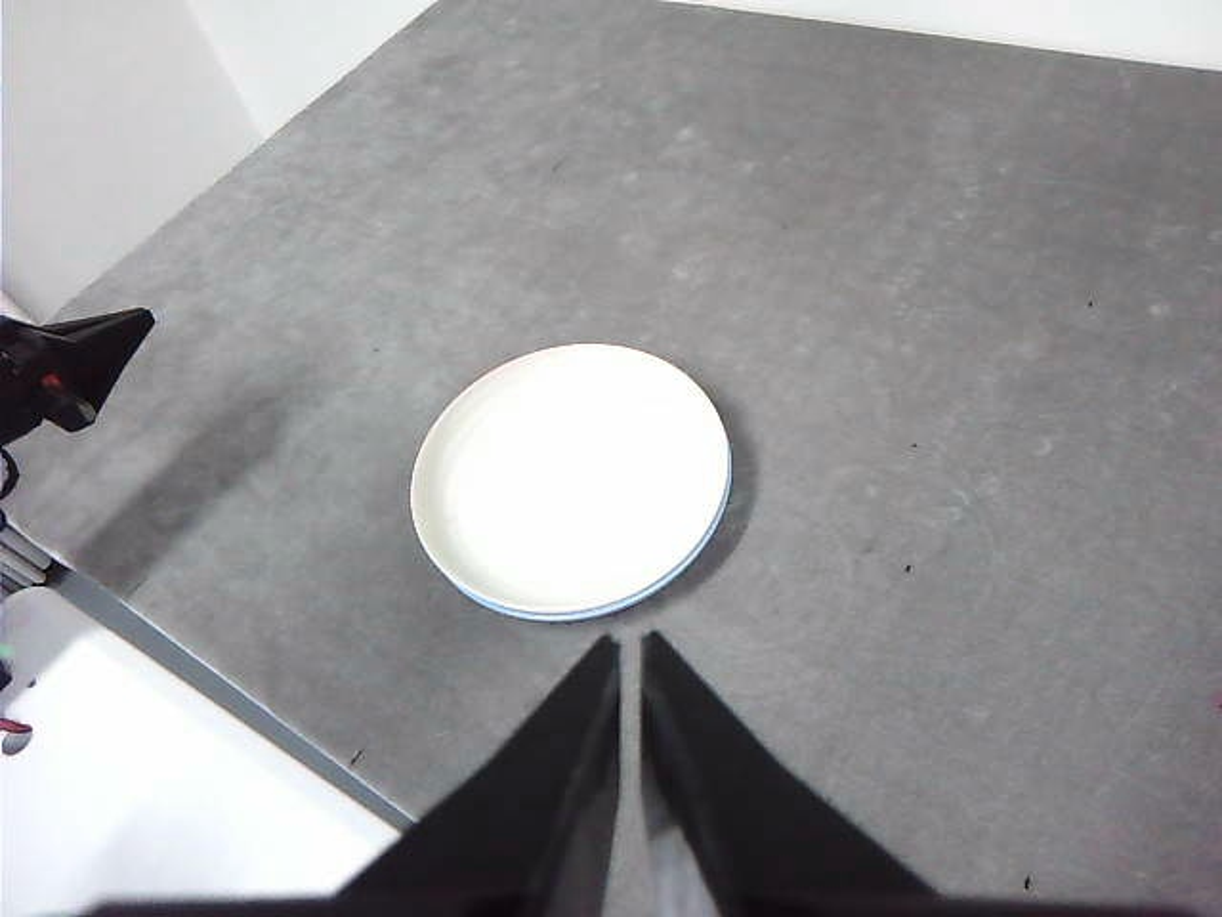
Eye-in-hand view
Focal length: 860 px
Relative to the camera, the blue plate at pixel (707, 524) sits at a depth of 51.2 cm.
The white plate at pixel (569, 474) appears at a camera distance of 56.0 cm.
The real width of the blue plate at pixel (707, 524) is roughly 20.9 cm.
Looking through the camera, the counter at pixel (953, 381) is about 55.6 cm away.
